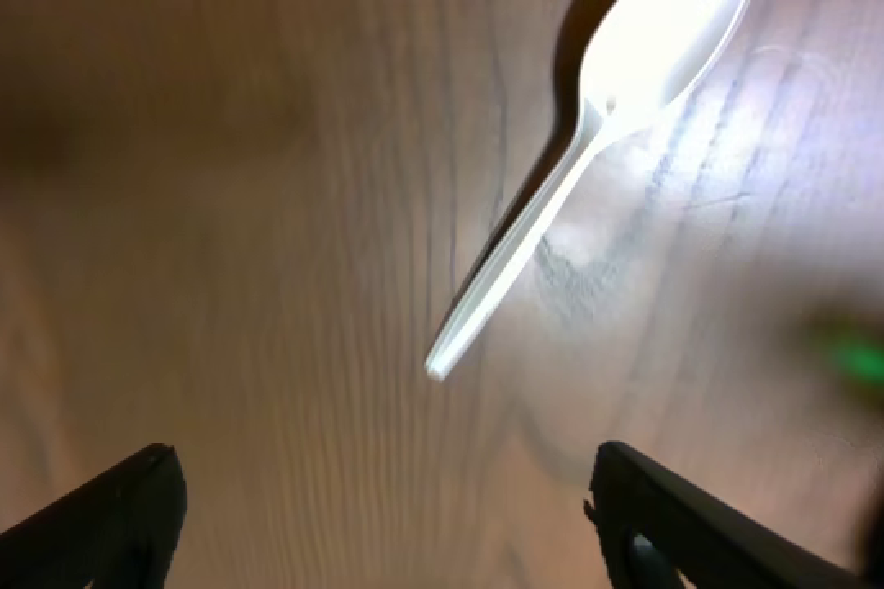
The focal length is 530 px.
My fingers need to get to the pale utensil. Left or right, up or down, forward or back, by how much each? Answer in centimetres. Tell me briefly.
Move 8.7 cm right, 7.5 cm up and 11.0 cm forward.
